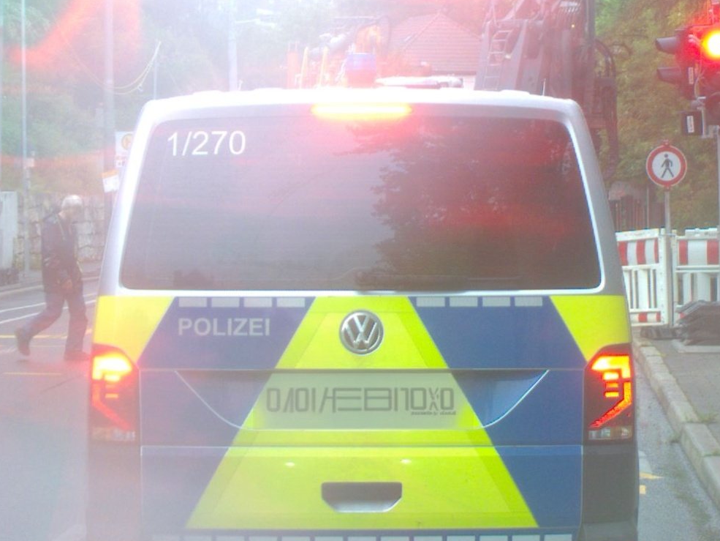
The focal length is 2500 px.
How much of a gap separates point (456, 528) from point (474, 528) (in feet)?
0.18

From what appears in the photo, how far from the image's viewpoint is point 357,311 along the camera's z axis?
25.8 feet

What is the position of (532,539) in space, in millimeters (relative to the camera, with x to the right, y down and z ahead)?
(543, 838, 7886)

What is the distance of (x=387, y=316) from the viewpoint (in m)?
7.88

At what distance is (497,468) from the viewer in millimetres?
7902

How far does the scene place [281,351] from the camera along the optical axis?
791cm

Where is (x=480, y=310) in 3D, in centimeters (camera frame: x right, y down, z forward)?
(38, 13, 788)

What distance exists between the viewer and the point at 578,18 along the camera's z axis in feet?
189

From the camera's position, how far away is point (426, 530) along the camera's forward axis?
25.9 ft

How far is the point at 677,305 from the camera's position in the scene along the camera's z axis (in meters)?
27.5

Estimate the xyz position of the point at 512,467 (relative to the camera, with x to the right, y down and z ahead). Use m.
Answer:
(0.48, 0.62, 7.90)

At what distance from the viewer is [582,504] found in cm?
788

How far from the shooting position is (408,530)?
7884 millimetres
